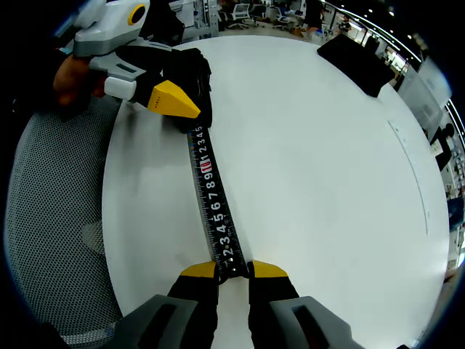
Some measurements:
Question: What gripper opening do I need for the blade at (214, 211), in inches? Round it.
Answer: Roughly 1 in

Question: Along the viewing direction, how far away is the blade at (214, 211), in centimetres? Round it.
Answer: Roughly 12 cm

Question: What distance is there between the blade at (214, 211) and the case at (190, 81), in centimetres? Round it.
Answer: Roughly 14 cm

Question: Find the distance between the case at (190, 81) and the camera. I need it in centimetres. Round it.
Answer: Roughly 14 cm

